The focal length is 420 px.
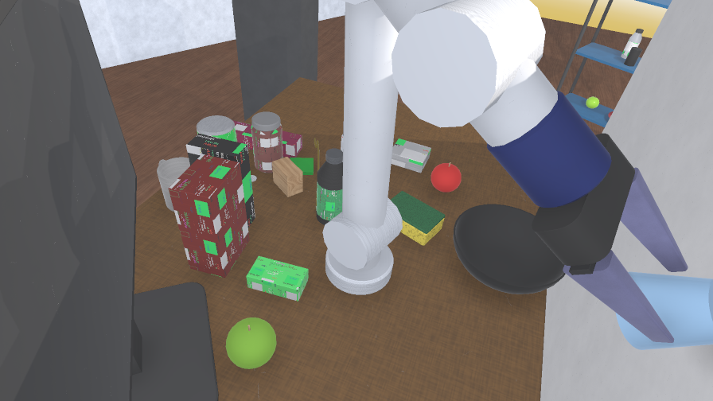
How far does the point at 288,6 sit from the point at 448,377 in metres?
1.541

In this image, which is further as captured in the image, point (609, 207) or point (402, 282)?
point (402, 282)

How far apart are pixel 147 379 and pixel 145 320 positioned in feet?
0.309

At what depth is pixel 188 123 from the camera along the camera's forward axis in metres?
2.319

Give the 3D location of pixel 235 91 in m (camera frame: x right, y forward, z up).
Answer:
(-0.755, 2.636, 0.676)

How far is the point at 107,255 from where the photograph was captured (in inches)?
18.18

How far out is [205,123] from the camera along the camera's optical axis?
33.39 inches

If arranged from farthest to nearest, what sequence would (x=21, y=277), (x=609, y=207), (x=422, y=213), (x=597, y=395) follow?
(x=422, y=213)
(x=597, y=395)
(x=609, y=207)
(x=21, y=277)

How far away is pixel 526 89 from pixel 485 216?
20.12 inches

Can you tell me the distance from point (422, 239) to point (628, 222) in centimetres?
38.9

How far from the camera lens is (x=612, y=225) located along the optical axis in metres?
0.353

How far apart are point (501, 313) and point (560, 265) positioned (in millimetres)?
136

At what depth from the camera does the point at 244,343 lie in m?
0.551

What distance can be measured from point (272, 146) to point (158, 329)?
1.355 ft

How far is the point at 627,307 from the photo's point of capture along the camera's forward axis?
14.71 inches

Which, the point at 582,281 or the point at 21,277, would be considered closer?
the point at 21,277

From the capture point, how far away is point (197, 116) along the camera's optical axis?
2382mm

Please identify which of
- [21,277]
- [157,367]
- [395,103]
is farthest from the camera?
[157,367]

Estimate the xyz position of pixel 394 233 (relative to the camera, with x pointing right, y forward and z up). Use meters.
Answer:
(0.060, 0.668, -0.052)

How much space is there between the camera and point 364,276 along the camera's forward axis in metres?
0.680

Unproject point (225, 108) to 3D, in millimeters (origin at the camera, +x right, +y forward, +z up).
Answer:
(-764, 2473, 537)

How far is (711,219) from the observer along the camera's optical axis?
49.3 centimetres
